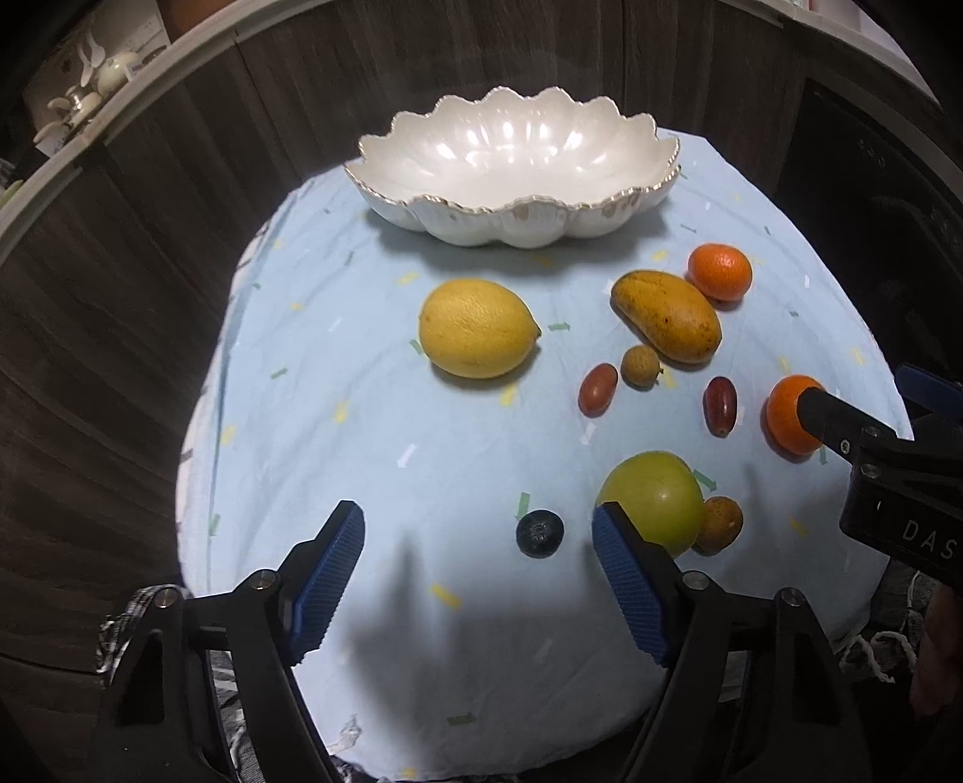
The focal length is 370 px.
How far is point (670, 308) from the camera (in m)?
0.180
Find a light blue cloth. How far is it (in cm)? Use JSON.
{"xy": [386, 434], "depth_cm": 20.0}
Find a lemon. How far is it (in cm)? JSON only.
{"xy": [476, 329], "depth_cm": 17.4}
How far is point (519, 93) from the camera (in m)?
0.435
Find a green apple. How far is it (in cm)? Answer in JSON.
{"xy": [653, 500], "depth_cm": 12.7}
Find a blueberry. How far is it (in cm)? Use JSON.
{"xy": [540, 533], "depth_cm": 15.6}
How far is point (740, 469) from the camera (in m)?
0.161
